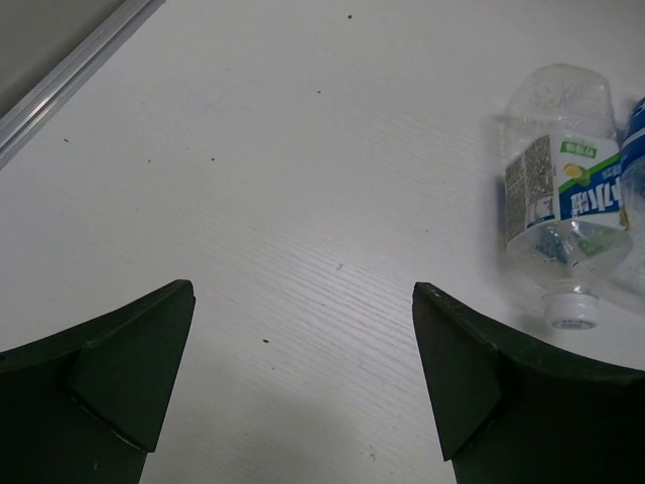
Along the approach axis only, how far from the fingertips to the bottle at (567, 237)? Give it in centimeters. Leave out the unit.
8.1
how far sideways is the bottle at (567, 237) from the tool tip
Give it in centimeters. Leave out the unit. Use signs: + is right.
16.5
